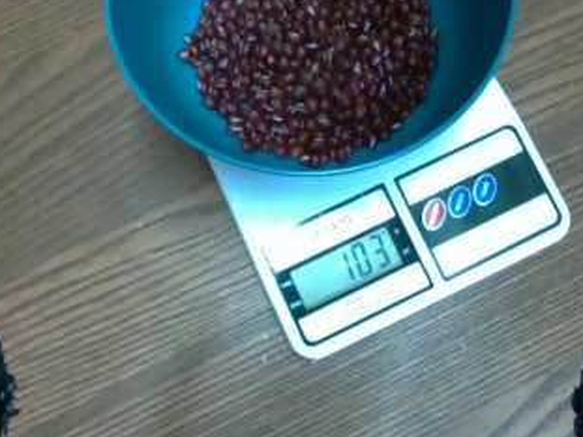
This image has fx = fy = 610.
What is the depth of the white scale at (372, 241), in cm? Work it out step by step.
Real span ~ 15.1 cm
Opposite edges: (256, 263), (530, 143)
Span in the image = sqrt((530 - 256)**2 + (263 - 143)**2) = 299 px
Depth = focal length * real span / span in the image = 610 * 15.1 / 299 = 30.8 cm
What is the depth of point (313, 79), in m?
0.292
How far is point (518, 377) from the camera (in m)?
0.294
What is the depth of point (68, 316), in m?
0.309
